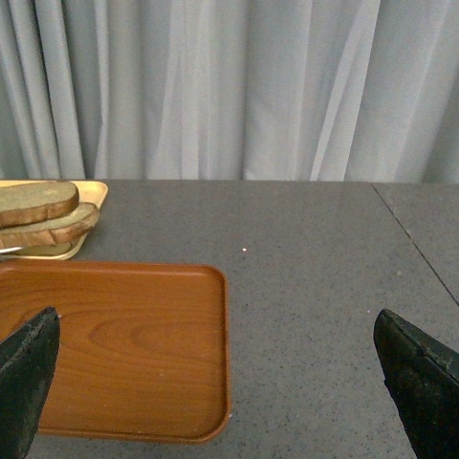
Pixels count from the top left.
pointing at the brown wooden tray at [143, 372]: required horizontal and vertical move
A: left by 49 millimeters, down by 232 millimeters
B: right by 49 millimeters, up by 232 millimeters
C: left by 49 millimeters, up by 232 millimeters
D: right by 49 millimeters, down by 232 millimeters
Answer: A: left by 49 millimeters, down by 232 millimeters
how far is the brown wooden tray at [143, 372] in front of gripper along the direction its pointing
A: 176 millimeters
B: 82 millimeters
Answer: A: 176 millimeters
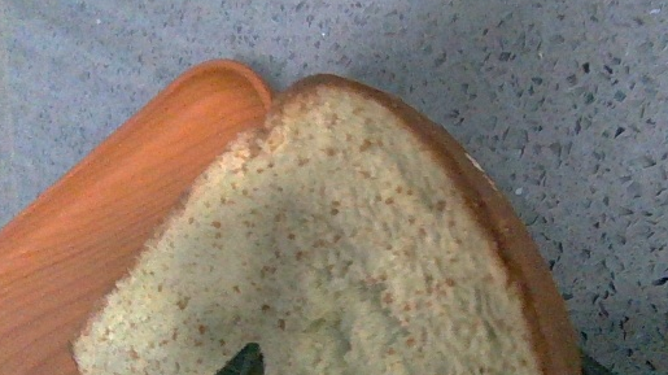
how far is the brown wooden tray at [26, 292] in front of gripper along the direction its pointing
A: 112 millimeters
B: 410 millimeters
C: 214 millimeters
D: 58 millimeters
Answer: A: 112 millimeters
